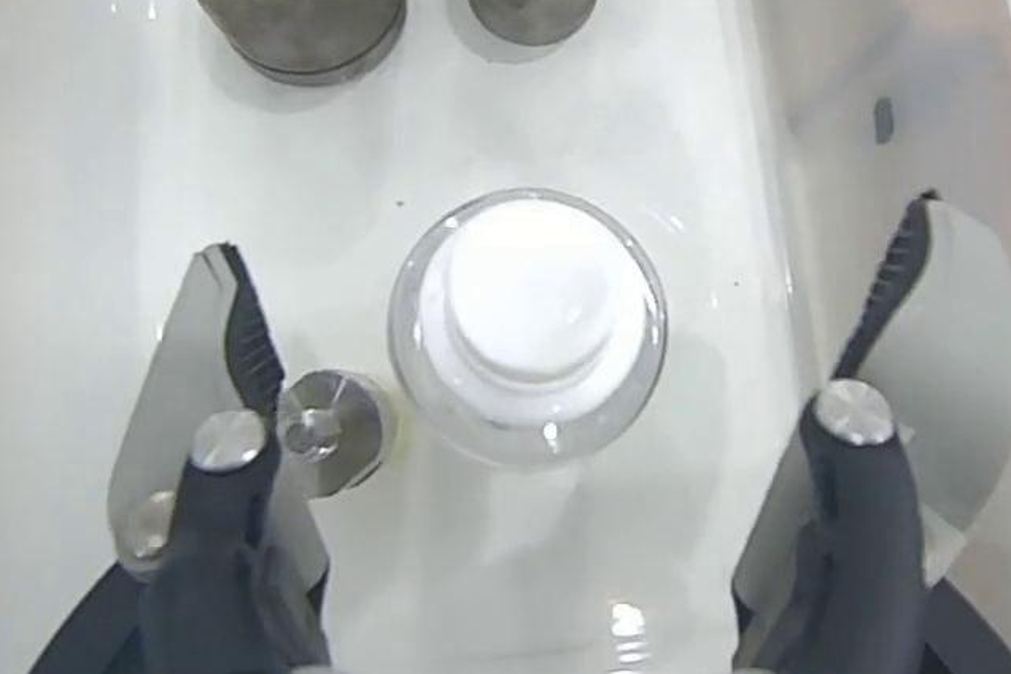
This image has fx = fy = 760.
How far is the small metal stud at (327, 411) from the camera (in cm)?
15.6
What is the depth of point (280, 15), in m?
0.170
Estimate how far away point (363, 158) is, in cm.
21.0
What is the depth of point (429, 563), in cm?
19.2
